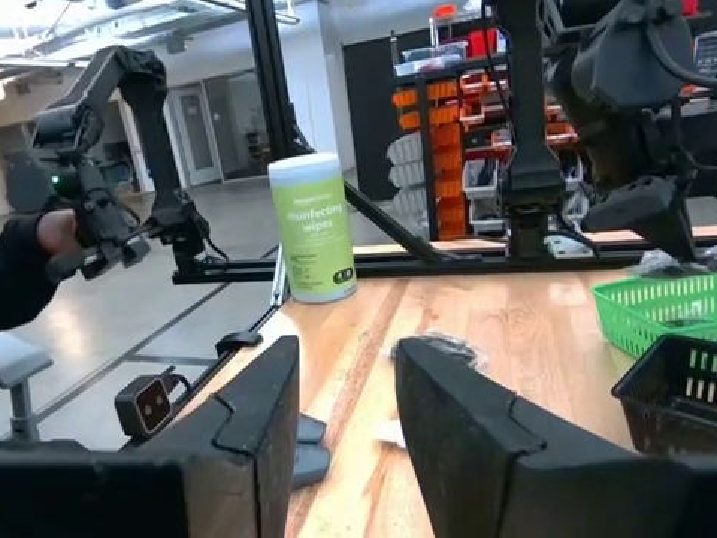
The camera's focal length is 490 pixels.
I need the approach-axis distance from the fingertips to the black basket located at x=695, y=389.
Approximately 9.0 inches.
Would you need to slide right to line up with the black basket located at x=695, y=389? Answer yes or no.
Yes.
